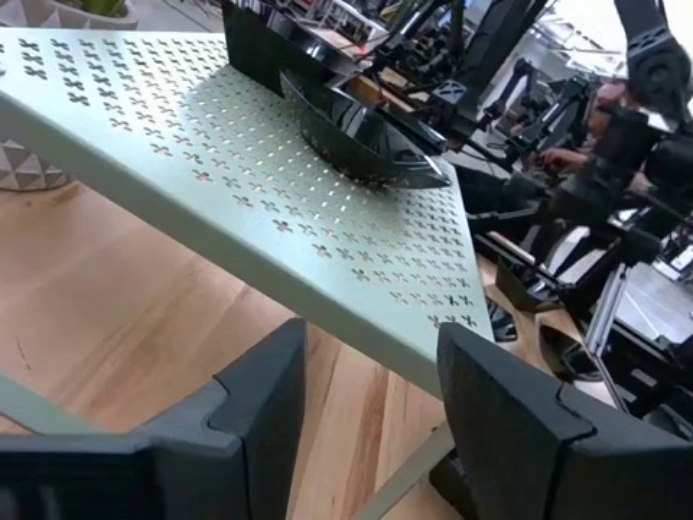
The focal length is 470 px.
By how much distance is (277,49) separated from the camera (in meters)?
0.276

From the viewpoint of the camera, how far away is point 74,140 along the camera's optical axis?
0.137 m

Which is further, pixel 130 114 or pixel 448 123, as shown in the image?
pixel 448 123

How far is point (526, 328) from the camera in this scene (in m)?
0.651

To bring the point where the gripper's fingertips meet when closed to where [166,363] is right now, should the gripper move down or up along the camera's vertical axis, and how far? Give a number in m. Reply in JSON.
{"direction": "down", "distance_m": 0.041}

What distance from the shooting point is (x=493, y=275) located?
83.9 centimetres

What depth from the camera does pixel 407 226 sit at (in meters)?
0.233

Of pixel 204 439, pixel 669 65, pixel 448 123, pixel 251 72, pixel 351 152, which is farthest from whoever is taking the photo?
pixel 448 123

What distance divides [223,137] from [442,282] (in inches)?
4.37

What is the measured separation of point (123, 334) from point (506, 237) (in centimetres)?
75.6

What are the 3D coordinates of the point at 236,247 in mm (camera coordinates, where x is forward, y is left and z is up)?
(145, 34, 4)

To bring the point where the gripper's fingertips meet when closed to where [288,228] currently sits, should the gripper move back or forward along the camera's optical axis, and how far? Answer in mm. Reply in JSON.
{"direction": "forward", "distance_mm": 55}

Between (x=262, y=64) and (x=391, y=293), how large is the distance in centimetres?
18.9

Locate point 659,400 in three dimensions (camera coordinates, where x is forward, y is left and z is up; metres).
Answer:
(0.864, -0.578, -0.261)

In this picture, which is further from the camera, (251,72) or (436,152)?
(436,152)

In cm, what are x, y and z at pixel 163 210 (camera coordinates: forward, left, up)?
(14.2, 5.6, 1.5)

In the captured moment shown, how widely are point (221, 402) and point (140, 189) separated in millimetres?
97

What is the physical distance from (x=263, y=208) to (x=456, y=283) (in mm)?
96

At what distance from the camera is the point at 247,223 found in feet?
0.503

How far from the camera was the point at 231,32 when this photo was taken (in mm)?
278

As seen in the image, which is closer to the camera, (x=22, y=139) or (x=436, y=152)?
(x=22, y=139)

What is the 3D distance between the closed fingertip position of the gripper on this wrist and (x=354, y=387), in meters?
0.246

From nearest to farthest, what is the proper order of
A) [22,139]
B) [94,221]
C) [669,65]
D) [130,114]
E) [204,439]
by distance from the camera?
[204,439] → [22,139] → [130,114] → [94,221] → [669,65]

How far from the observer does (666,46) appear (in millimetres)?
502

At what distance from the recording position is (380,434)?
322 millimetres

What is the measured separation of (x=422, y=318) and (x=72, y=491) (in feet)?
0.475

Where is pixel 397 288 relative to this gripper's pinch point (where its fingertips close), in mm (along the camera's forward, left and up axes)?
(68, -11, 9)
